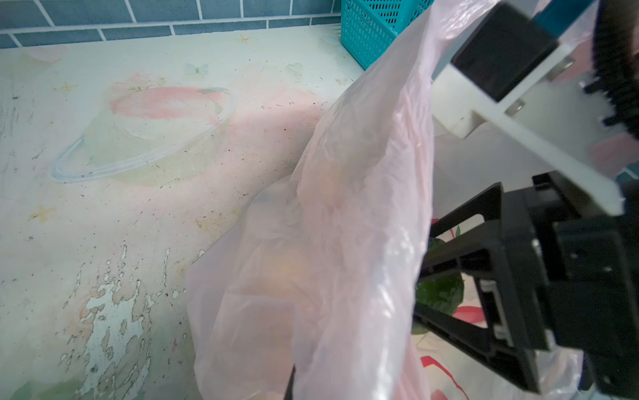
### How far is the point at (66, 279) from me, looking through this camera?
About 23.9 centimetres.

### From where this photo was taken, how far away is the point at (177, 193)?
About 30.5 centimetres.

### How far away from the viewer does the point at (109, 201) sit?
About 28.4 centimetres.

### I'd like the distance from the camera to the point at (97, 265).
About 25.0 centimetres.

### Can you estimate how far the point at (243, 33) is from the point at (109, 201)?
About 44.6 centimetres.

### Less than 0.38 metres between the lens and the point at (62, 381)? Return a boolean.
True

